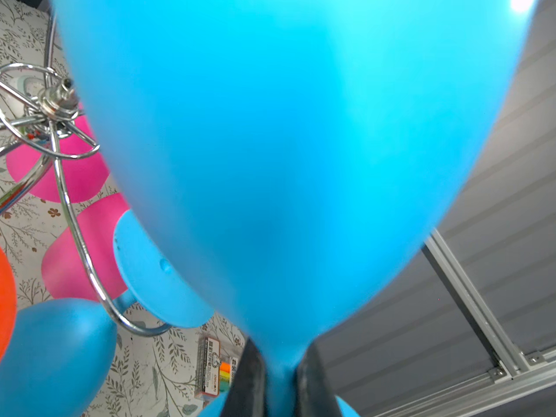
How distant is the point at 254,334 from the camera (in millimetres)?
72

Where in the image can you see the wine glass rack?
(54, 102)

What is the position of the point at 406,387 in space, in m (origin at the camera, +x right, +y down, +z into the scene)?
(0.263, 0.341, 0.629)

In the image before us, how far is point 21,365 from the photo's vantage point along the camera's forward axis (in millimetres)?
169

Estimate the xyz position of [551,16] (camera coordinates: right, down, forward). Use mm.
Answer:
(435, -286, 436)

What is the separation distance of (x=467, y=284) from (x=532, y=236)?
13.2 cm

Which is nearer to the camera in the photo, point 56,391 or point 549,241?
point 56,391

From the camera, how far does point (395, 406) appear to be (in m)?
0.643

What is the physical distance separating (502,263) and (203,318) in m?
0.570

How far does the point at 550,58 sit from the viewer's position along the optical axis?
0.447m

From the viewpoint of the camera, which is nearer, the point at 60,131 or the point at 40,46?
the point at 60,131

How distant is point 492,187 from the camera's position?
0.510 metres

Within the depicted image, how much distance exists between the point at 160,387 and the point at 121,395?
6.4 cm

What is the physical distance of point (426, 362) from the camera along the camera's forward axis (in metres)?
0.605

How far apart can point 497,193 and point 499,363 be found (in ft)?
0.945

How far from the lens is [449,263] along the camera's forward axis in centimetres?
54.2

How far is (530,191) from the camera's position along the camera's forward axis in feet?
1.616

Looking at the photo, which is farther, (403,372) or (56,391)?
(403,372)
